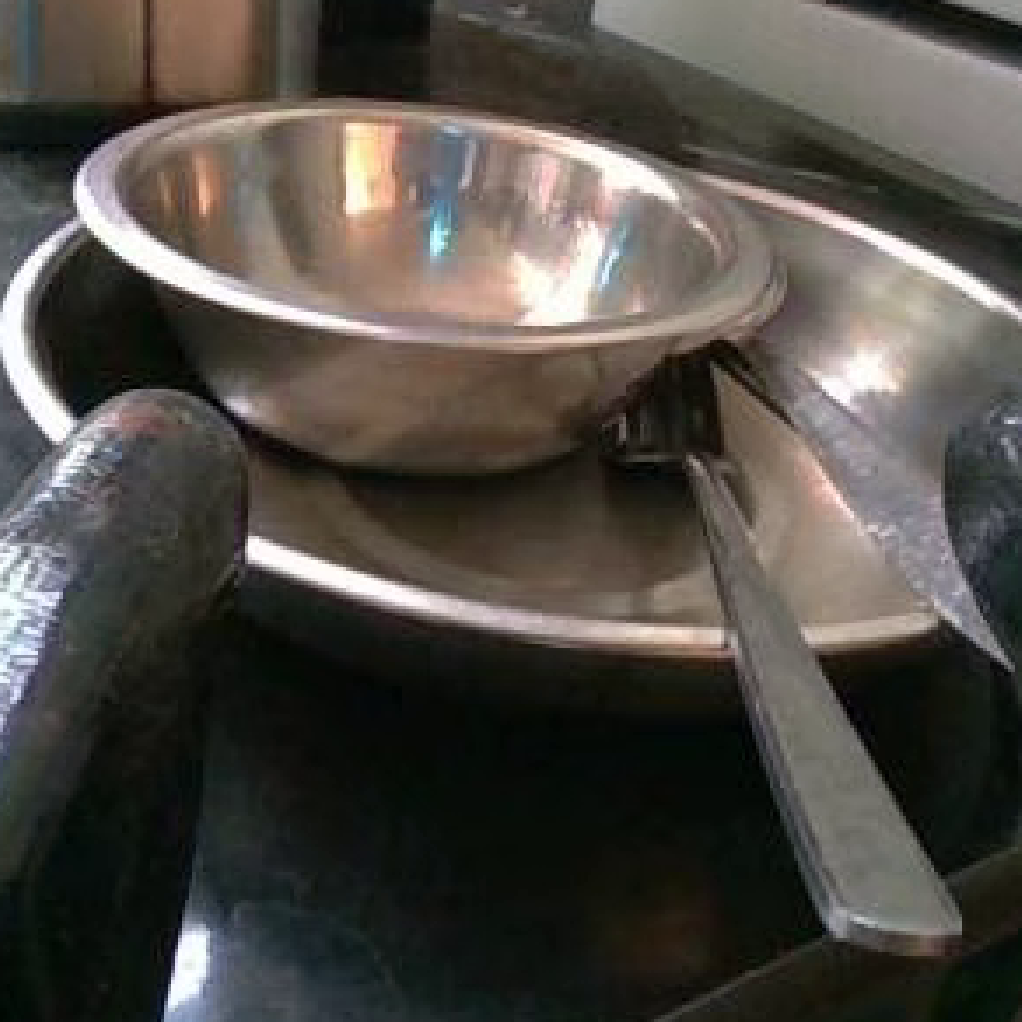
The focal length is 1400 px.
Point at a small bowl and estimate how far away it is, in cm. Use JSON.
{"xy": [362, 211], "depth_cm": 27.1}
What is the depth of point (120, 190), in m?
0.234
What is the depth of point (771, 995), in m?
0.151
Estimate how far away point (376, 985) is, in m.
0.144
